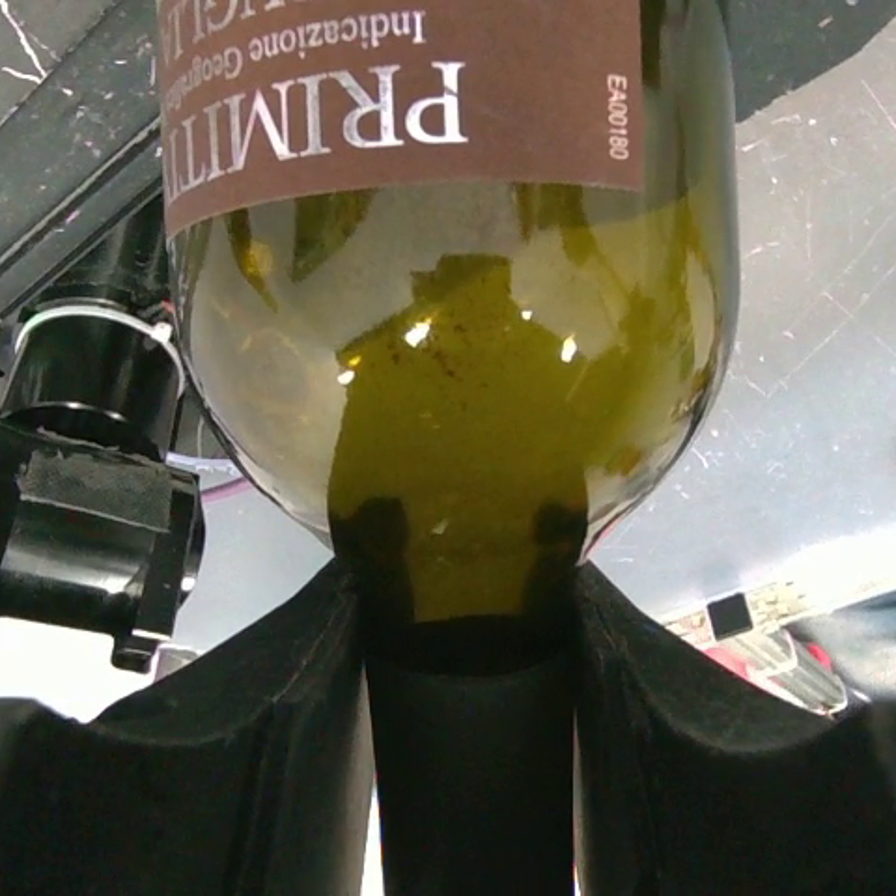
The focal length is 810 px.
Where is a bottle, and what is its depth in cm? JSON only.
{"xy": [448, 163], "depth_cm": 7.2}
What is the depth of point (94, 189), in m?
0.296
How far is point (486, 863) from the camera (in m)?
0.097
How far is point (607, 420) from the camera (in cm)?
8.5
